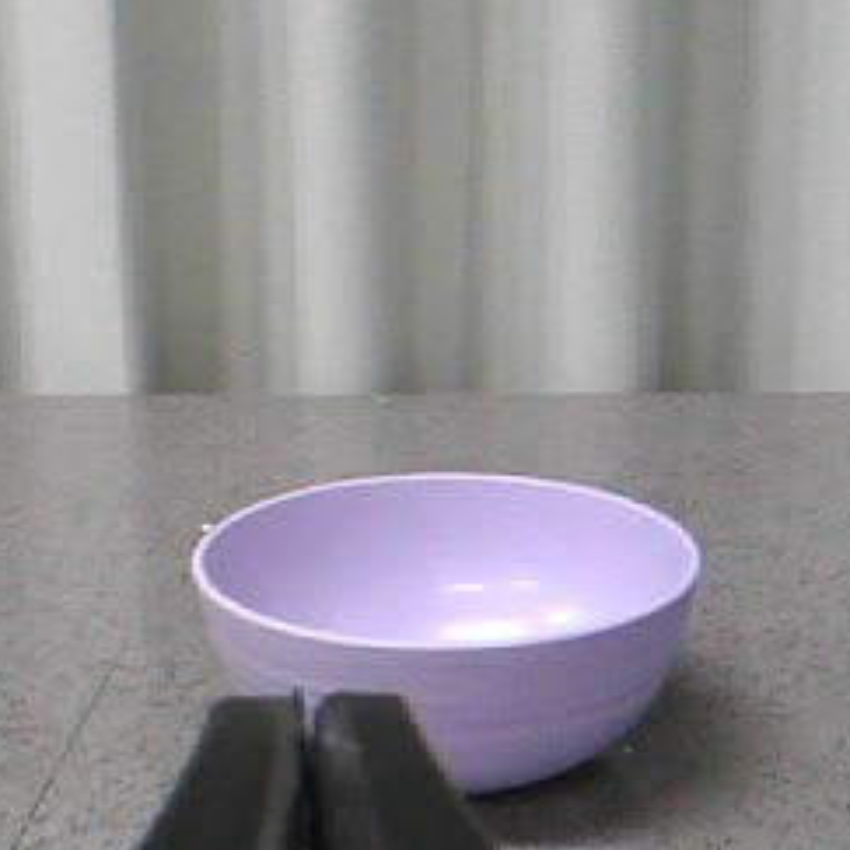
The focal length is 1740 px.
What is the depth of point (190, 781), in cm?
10.2
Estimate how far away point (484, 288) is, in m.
0.878
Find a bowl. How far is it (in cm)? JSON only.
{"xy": [512, 603], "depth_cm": 51.5}
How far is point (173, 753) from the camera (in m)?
0.482
